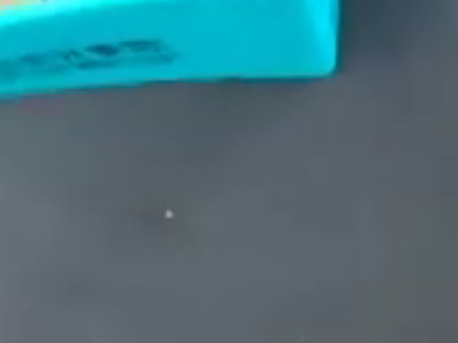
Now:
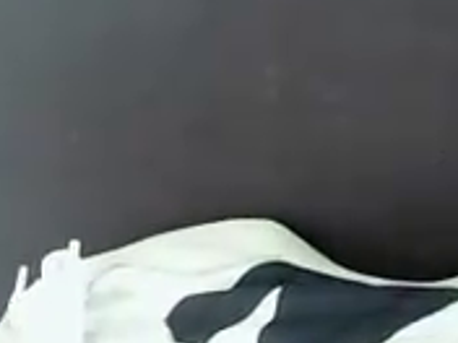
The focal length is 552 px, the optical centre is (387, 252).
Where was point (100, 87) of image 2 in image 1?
[340, 317]
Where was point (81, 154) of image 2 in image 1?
out of view
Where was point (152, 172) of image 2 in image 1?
out of view
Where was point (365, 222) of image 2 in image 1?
out of view
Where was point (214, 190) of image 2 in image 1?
out of view
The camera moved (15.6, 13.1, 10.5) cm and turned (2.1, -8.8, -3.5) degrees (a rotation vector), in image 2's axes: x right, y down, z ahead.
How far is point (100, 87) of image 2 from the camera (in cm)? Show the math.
Match in image 1: (340, 317)
Lens distortion: too large to triangulate
Depth by eye ~ 22.9 cm
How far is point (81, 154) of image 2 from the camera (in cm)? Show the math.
Match in image 1: out of view, so can't triangulate
Depth by eye ~ 23.1 cm
